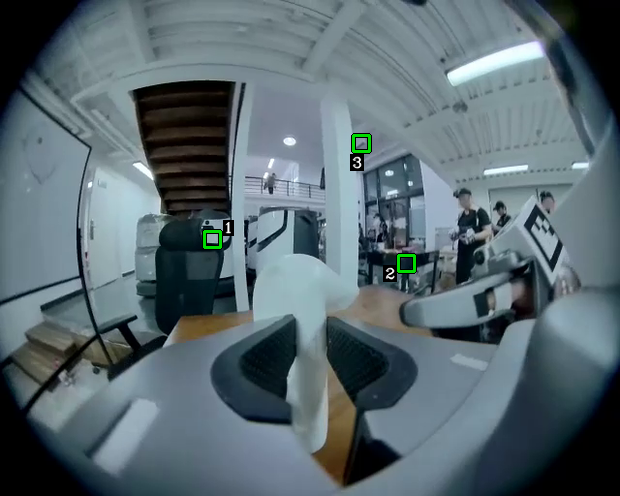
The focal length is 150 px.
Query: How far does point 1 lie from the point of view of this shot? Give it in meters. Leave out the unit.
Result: 1.56
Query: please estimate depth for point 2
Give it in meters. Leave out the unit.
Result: 1.24
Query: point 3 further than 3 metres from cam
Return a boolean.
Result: true
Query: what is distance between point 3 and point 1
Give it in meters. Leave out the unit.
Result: 7.09
